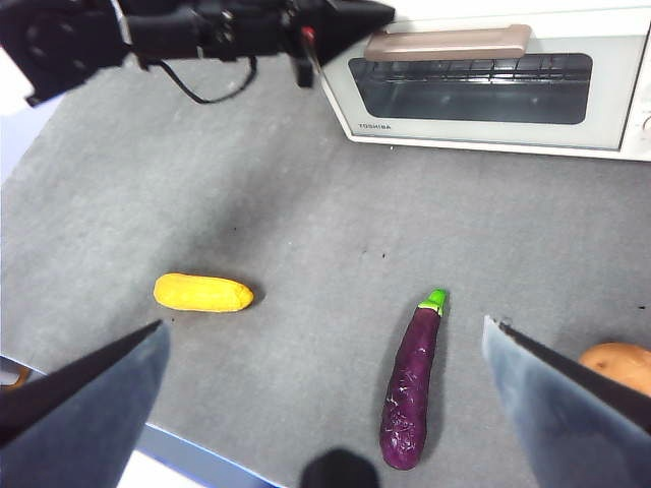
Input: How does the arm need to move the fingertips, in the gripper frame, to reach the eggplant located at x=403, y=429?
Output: right: 60 millimeters, down: 220 millimeters, forward: 194 millimeters
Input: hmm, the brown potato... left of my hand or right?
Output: right
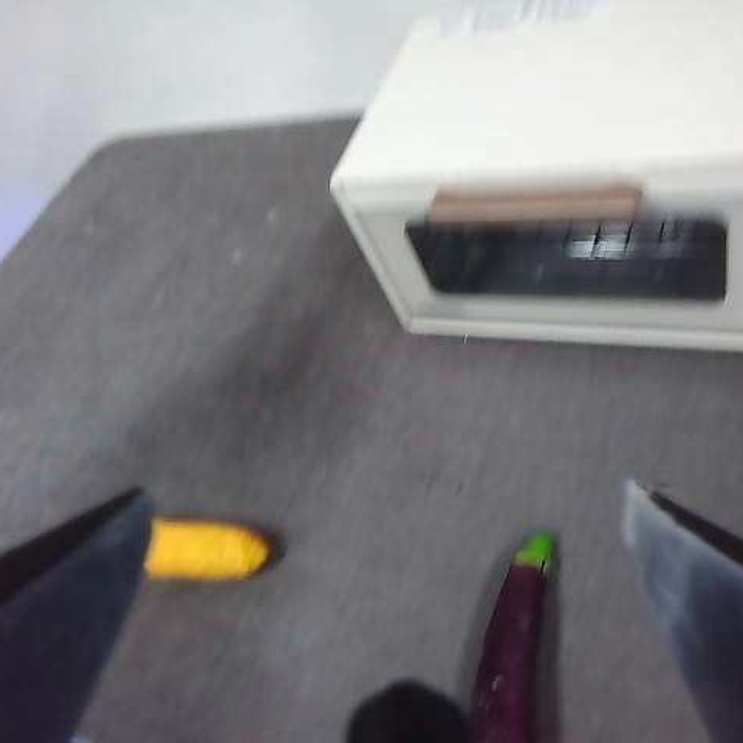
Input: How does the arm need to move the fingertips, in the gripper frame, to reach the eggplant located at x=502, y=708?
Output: right: 61 millimeters, down: 261 millimeters, forward: 195 millimeters
